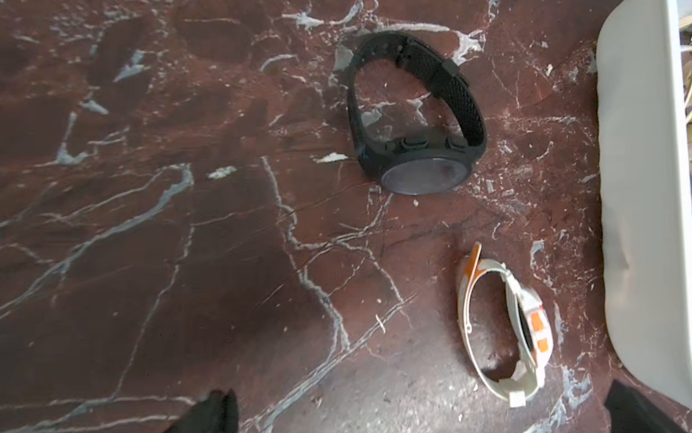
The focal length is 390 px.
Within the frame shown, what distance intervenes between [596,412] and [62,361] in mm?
253

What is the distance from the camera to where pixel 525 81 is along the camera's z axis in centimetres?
20.9

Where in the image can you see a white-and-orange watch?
[509, 326]

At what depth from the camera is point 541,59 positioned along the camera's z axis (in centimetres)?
21.1

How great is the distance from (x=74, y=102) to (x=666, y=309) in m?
0.27

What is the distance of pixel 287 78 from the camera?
0.19 m

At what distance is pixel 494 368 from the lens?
7.76 inches

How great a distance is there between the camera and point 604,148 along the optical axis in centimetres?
20.1

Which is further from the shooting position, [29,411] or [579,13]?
[579,13]

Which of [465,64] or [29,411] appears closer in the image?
[29,411]

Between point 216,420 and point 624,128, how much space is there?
21.6cm

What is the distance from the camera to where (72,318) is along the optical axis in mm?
180

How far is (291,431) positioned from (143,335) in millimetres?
73

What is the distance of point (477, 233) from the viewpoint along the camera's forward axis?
0.20 metres

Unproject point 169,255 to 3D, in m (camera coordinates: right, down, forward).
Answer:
(-0.072, 0.014, 0.185)

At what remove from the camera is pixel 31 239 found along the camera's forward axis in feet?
0.59

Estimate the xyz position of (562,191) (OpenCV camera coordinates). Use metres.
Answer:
(0.127, -0.014, 0.207)

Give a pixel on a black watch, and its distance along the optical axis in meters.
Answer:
(416, 122), 0.200 meters

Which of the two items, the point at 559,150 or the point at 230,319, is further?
the point at 559,150

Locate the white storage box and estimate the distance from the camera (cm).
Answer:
(640, 201), 17.1 cm
